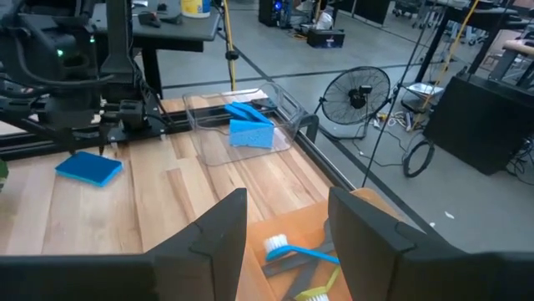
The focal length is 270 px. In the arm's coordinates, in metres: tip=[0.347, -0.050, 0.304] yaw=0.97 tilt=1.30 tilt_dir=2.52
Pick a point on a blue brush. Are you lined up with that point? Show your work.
Blue brush: at (279, 247)
Where the gripper would land if it went straight down: below the picture
Gap right in the picture ≈ 0.032 m
Gap up in the picture ≈ 0.167 m
Picture right, in the arm's axes = (cos(yaw), sin(yaw)) = (cos(0.97), sin(0.97)) = (0.565, 0.825)
Picture up, in the arm's axes = (-sin(yaw), cos(yaw)) = (-0.825, 0.565)
Move = gap right × picture right + gap up × picture up = 0.032 × (0.565, 0.825) + 0.167 × (-0.825, 0.565) = (-0.120, 0.121) m
New position = tip + move = (0.347, -0.050) + (-0.120, 0.121) = (0.227, 0.071) m
Distance to move = √((-0.120)² + 0.121²) = 0.170 m
Lined up (within 0.02 m)? 0.170 ≥ 0.02, so no
